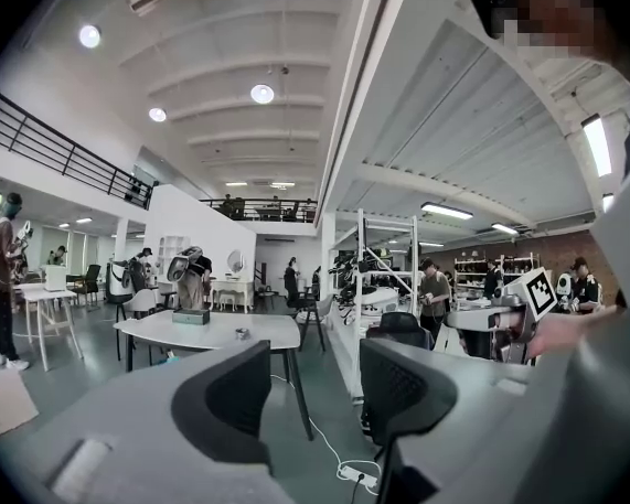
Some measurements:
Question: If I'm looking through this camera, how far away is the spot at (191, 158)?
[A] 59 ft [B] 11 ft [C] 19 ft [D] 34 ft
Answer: C

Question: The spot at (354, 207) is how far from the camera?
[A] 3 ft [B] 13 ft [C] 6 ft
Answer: B

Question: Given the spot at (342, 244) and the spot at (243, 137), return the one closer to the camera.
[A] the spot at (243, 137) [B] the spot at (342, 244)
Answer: B

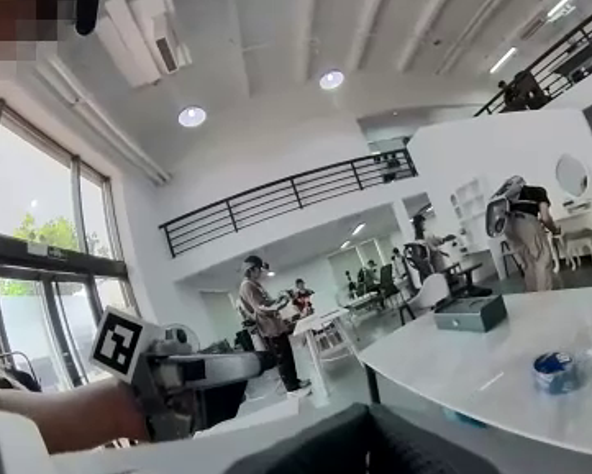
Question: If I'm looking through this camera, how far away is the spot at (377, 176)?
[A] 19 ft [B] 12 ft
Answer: A

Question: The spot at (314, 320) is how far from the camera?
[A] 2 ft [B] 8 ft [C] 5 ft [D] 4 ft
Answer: B

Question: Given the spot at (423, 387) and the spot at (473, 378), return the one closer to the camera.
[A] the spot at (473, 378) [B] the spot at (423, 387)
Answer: A

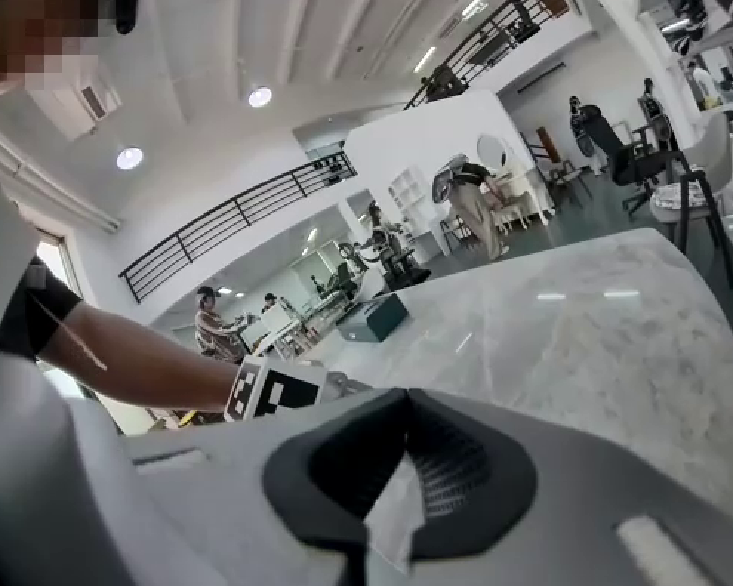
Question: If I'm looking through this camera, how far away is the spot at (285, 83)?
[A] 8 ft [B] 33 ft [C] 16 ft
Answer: C

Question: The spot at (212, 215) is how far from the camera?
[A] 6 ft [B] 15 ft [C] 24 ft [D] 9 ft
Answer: B

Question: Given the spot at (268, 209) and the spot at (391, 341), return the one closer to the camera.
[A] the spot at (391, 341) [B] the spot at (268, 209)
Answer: A

